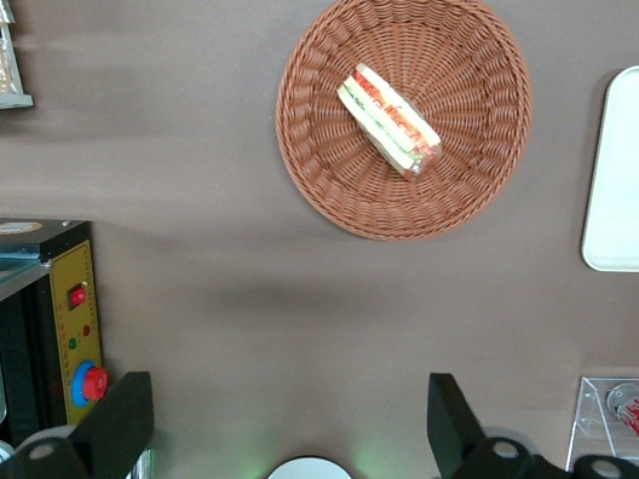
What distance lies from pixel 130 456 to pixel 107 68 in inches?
22.06

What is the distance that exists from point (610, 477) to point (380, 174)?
0.519 m

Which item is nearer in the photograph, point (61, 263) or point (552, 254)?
point (61, 263)

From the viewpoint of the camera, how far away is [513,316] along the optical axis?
25.84 inches

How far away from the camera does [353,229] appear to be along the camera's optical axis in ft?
1.875

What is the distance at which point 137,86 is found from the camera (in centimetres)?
58.3

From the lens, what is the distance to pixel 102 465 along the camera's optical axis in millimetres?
118

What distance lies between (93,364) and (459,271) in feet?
1.674

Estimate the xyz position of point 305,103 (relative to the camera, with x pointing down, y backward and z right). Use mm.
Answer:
(-165, -565, -17)

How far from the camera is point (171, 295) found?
655mm

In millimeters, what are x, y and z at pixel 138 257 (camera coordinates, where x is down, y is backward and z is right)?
(24, -641, -245)

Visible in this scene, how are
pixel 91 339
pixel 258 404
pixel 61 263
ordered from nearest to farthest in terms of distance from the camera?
pixel 61 263
pixel 91 339
pixel 258 404

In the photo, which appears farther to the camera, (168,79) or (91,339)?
(91,339)

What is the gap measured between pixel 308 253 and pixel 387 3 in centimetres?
32.1

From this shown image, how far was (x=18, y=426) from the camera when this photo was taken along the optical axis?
0.571 metres

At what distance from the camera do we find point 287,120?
0.543 metres

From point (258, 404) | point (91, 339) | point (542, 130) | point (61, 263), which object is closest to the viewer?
point (61, 263)

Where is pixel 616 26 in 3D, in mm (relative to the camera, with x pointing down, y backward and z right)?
(-260, -555, 362)

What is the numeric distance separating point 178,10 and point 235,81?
0.345 feet

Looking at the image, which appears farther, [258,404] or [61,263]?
[258,404]

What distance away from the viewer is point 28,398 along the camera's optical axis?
553 mm

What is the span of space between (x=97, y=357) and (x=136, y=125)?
1.047 feet

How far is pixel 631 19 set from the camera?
553 mm
